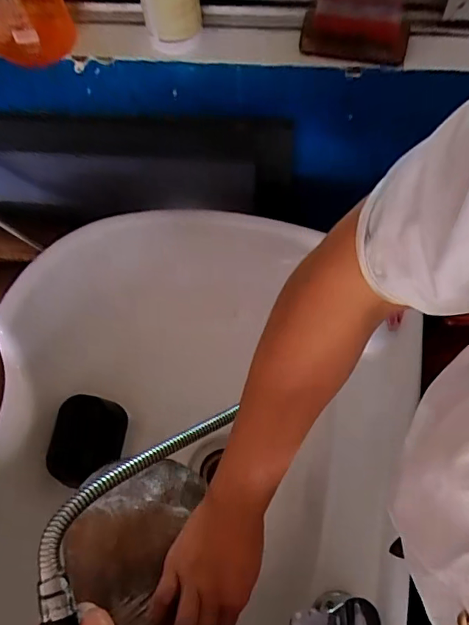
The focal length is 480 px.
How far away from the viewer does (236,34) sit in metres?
0.624

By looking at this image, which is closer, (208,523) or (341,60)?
(208,523)

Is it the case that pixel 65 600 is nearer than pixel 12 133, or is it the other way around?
pixel 65 600

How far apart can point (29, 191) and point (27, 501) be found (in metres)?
0.464

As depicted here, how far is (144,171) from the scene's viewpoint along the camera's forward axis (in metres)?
0.721

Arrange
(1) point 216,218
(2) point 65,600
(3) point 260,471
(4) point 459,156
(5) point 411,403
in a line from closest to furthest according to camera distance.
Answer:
(4) point 459,156 < (2) point 65,600 < (3) point 260,471 < (5) point 411,403 < (1) point 216,218

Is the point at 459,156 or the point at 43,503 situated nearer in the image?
the point at 459,156

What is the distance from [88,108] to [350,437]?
1.704 feet

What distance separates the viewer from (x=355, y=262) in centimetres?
29.0

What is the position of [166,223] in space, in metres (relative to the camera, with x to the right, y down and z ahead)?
(-0.088, -0.107, 0.663)

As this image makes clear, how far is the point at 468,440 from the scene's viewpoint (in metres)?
0.215

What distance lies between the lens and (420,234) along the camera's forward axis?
250 millimetres

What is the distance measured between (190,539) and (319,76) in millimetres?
514

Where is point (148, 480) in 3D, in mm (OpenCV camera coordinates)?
(-78, 156, 414)

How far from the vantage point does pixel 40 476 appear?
0.584m

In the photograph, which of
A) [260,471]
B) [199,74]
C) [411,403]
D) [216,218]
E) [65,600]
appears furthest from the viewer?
[216,218]

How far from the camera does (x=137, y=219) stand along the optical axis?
0.655 metres

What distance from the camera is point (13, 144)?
712 mm

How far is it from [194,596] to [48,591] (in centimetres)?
11.8

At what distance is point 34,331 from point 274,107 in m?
0.404

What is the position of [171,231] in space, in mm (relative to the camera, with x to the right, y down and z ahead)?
(-82, -96, 663)

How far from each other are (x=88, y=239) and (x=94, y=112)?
15.5 centimetres

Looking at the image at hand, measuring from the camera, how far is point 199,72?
60.4 centimetres
